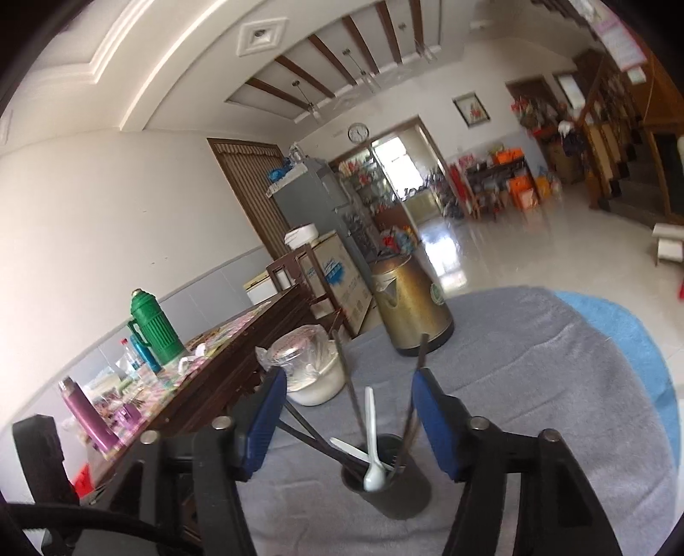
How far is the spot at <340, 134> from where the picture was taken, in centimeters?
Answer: The z-distance from the camera to the spot at <340, 134> is 399.9cm.
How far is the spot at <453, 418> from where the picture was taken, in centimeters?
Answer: The spot at <453, 418> has a depth from the camera of 8.2cm.
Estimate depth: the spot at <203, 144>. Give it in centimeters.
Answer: The range from the camera to the spot at <203, 144> is 217.7cm.
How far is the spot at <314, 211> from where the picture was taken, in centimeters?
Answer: From the lens, the spot at <314, 211> is about 292.0cm away.
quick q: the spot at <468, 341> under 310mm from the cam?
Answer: Nope
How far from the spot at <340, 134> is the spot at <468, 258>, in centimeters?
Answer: Measured in 3D, the distance from the spot at <468, 258> to the spot at <340, 134> is 320.3cm.
